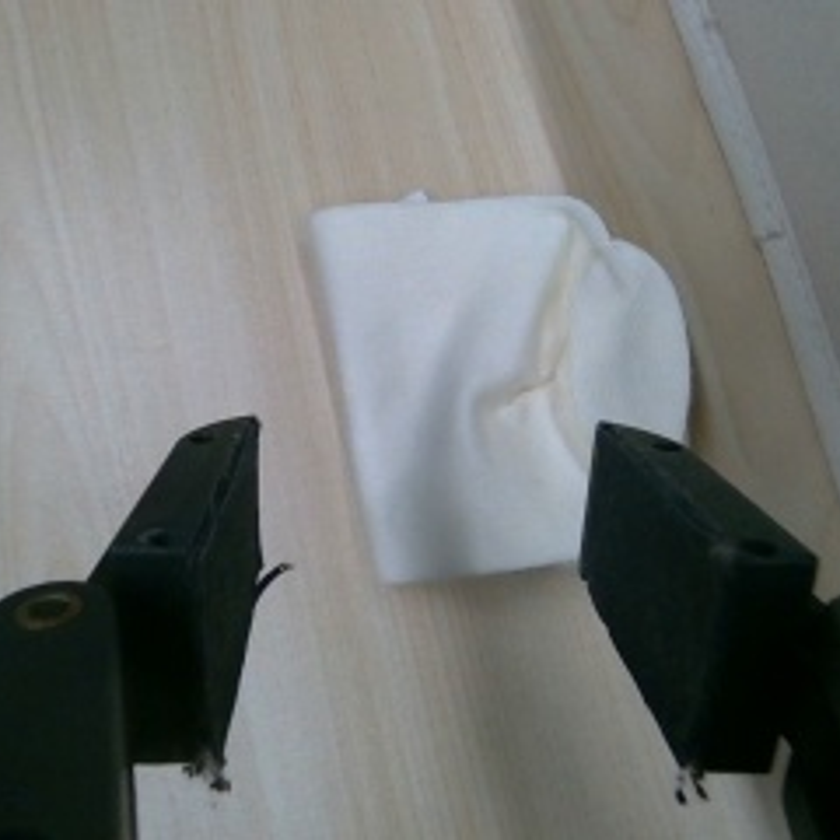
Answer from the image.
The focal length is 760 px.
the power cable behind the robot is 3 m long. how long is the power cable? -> the power cable is 3 m long.
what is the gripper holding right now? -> it isn't holding anything.
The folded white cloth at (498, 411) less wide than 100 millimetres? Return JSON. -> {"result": true}
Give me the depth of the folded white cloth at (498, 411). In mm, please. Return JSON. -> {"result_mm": 177}
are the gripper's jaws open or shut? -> open
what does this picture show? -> a white piece of fabric lies on a light wood-grain surface between the two black jaws of a gripper.
